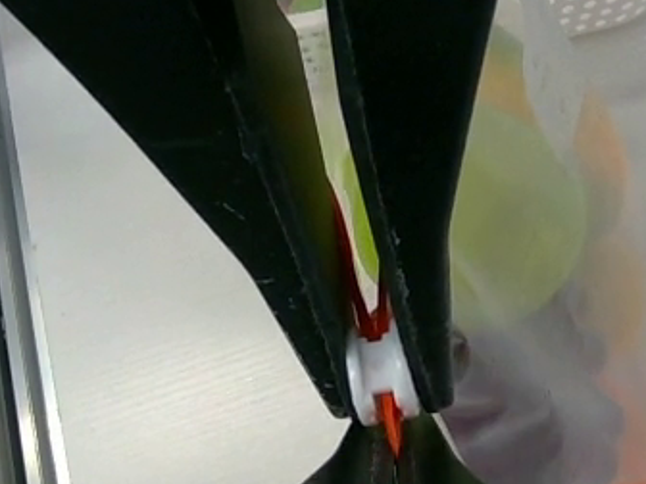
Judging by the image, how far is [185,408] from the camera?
401mm

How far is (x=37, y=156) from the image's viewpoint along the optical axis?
48.9 cm

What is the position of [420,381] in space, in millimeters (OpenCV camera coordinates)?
(15, 22, 117)

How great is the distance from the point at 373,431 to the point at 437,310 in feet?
0.081

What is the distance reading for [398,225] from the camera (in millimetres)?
94

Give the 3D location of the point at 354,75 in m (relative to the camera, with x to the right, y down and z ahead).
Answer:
(0.003, -0.017, 0.079)

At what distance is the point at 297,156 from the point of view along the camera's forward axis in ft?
0.331

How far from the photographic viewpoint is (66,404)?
421 mm

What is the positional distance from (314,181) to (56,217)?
389 millimetres

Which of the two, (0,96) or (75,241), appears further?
(0,96)

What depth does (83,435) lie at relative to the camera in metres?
0.411

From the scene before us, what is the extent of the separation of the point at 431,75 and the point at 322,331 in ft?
0.144

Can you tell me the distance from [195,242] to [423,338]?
0.339m

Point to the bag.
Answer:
(550,229)

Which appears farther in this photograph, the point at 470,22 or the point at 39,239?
the point at 39,239

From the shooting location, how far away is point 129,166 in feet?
1.537

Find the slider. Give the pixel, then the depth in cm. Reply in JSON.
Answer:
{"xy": [389, 373], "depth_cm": 11.5}

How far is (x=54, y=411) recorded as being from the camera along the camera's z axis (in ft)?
1.381
